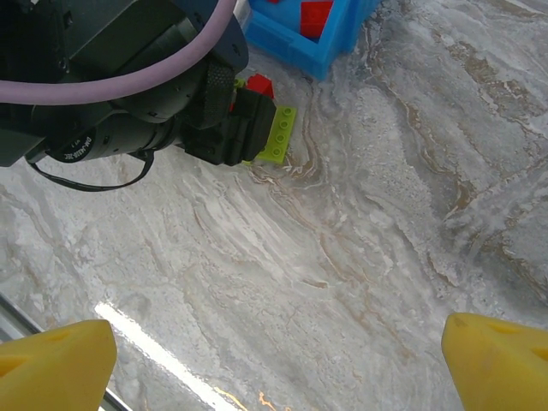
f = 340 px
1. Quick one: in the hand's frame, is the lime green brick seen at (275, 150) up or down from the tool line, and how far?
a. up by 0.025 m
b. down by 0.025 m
b.
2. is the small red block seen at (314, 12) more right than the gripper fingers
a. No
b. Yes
b.
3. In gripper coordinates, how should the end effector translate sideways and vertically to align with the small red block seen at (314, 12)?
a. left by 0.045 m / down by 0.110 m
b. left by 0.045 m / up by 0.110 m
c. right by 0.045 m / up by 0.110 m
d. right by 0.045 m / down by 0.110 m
c.
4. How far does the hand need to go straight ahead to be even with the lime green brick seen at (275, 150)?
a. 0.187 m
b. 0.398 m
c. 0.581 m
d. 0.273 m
d.
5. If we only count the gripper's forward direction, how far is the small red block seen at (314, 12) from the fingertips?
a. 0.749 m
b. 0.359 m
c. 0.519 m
b.
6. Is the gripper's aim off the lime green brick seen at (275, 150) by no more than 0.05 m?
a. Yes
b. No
a.
